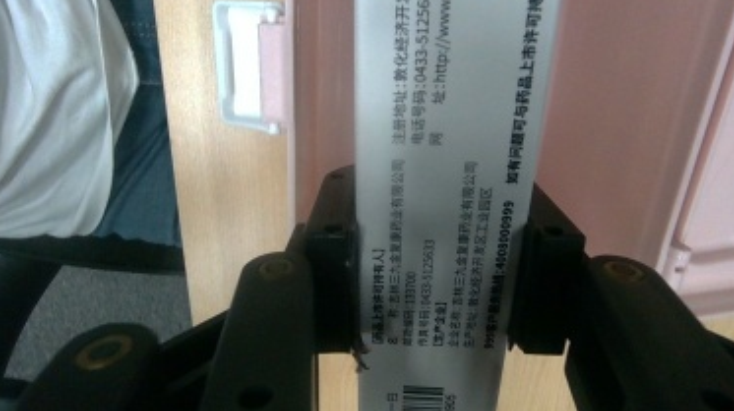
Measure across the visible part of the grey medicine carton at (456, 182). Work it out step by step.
Real size ≈ 2.9 cm
Opposite edges: (355, 182), (532, 182)
Size in the image = 532 - 355 = 177 px
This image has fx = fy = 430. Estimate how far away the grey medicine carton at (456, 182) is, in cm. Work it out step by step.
Distance from the camera = focal length * real size / size in the image = 430 * 2.9 / 177 = 7.0 cm
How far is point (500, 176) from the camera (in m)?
0.071
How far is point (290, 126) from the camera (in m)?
0.147
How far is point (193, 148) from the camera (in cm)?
27.2
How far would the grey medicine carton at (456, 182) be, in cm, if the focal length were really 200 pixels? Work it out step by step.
Distance from the camera = focal length * real size / size in the image = 200 * 2.9 / 177 = 3.3 cm
